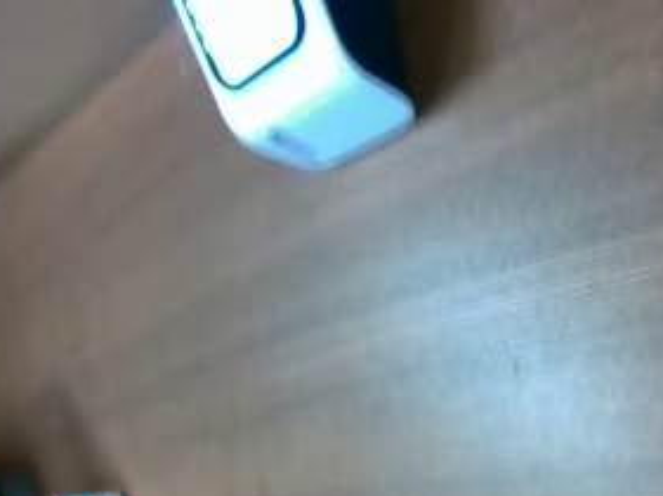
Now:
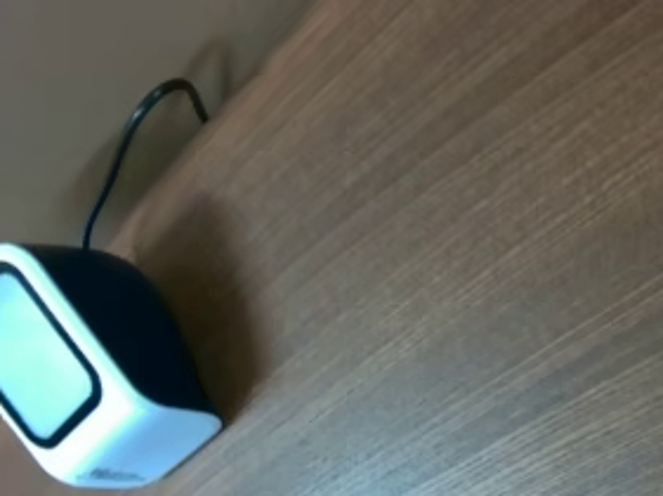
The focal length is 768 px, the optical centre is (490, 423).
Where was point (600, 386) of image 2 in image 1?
out of view
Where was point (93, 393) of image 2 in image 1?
[295, 41]
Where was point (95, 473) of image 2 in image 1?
[273, 137]
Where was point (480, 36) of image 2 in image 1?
out of view
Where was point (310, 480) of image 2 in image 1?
[495, 204]
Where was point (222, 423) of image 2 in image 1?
[415, 114]
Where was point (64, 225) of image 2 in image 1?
out of view
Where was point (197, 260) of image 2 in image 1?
out of view
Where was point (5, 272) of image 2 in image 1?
out of view
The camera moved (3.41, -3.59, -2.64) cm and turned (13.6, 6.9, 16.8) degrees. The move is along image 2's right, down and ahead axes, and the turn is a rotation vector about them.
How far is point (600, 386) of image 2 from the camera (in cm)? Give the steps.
Match in image 1: out of view, so can't triangulate
Depth by eye ≈ 31.0 cm
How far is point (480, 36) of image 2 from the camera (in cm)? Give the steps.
Match in image 1: out of view, so can't triangulate
Depth by eye ≈ 32.7 cm
